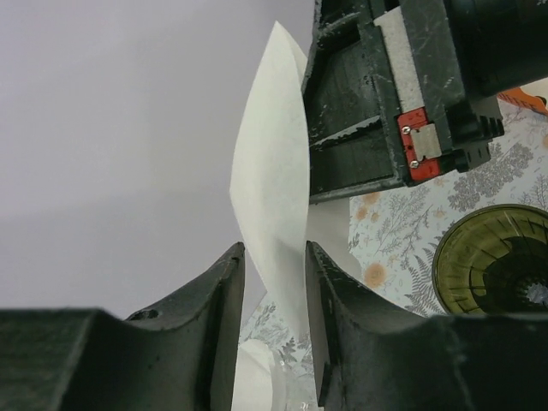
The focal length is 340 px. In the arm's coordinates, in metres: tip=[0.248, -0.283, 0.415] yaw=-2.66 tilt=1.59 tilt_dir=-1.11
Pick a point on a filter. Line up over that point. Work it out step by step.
Filter: at (273, 163)
Where the gripper would land: (286, 256)
Gap right in the image ≈ 0.014 m, after correcting for the viewing angle (in raw pixels, the point is left of the landing spot)
Gap up in the image ≈ 0.036 m
Image right, in the arm's axes = (cos(yaw), sin(yaw)) = (cos(-2.66), sin(-2.66)) = (-0.886, -0.463)
Image up, in the arm's axes = (-sin(yaw), cos(yaw)) = (0.463, -0.886)
Move = gap right · image right + gap up · image up = 0.014 · (-0.886, -0.463) + 0.036 · (0.463, -0.886) = (0.004, -0.038) m
Goal = tip + move = (0.248, -0.283) + (0.004, -0.038) = (0.252, -0.321) m
Length of the move = √(0.004² + (-0.038)²) = 0.038 m
Lined up to begin with (within 0.02 m)? 0.038 ≥ 0.02, so no
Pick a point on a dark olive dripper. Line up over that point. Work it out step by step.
Dark olive dripper: at (500, 257)
Where the gripper would land: (286, 256)
Gap right in the image ≈ 0.031 m
Gap up in the image ≈ 0.079 m
Image right, in the arm's axes = (cos(yaw), sin(yaw)) = (cos(-2.66), sin(-2.66)) = (-0.886, -0.463)
Image up, in the arm's axes = (-sin(yaw), cos(yaw)) = (0.463, -0.886)
Move = gap right · image right + gap up · image up = 0.031 · (-0.886, -0.463) + 0.079 · (0.463, -0.886) = (0.009, -0.084) m
Goal = tip + move = (0.248, -0.283) + (0.009, -0.084) = (0.257, -0.367) m
Length of the move = √(0.009² + (-0.084)²) = 0.084 m
Lined up to begin with (within 0.02 m)? 0.084 ≥ 0.02, so no
